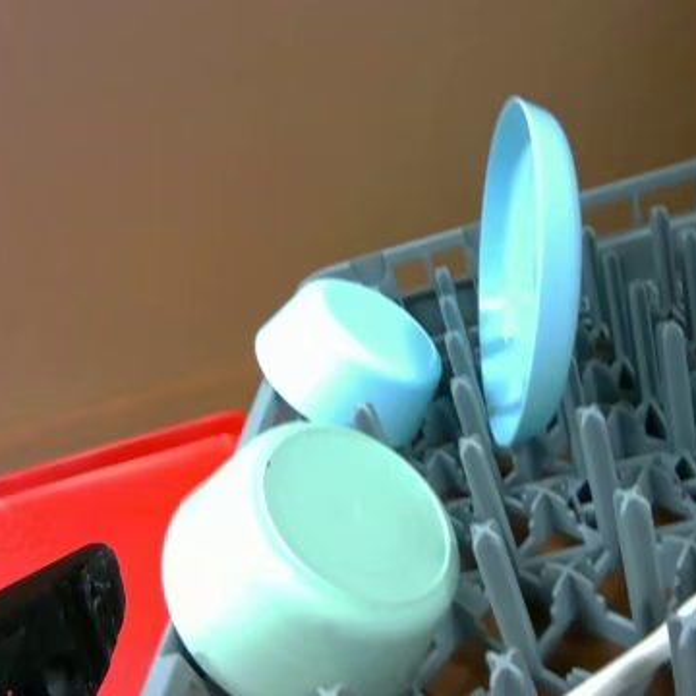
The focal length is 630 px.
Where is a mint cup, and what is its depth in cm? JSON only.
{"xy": [310, 561], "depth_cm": 21.2}
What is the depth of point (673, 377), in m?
0.32
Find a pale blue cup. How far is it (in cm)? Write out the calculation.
Position in the image: (350, 358)
Edge pixels: (265, 324), (434, 389)
Span in pixels = √((434 - 265)² + (389 - 324)²) = 181 px
Physical span ≈ 10.9 cm
Depth = focal length × physical span / span in pixels = 630 × 10.9 / 181 = 37.9 cm
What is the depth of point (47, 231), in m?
0.60
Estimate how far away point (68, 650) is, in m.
0.08
